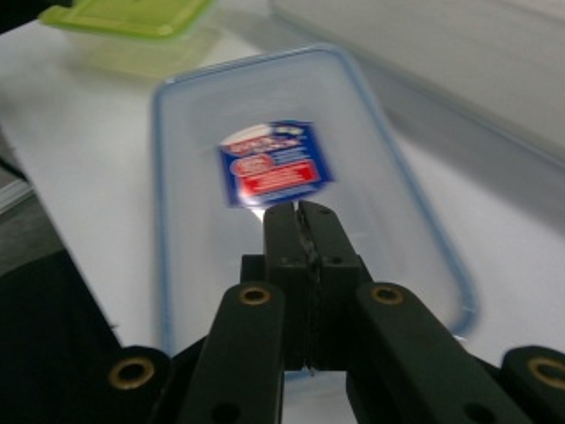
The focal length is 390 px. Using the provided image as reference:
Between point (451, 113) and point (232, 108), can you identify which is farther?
point (451, 113)

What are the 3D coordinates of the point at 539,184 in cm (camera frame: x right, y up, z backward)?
(16.4, 1.8, -25.2)

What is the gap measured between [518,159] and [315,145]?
159 millimetres

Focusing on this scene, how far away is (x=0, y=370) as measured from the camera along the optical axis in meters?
0.315

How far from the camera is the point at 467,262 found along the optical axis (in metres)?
0.227

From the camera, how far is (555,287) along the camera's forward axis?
21.5cm

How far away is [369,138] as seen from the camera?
0.659 feet

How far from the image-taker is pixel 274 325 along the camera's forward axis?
6.5 cm

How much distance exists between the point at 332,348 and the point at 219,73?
0.650 feet

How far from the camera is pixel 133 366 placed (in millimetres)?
58

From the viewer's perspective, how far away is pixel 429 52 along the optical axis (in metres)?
0.312

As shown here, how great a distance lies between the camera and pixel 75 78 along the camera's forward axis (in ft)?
1.184

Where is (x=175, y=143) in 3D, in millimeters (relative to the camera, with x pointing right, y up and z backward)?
(-60, 38, -214)

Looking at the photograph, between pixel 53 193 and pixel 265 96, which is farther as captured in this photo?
pixel 53 193

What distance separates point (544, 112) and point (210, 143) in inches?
8.87

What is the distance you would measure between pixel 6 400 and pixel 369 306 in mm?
363
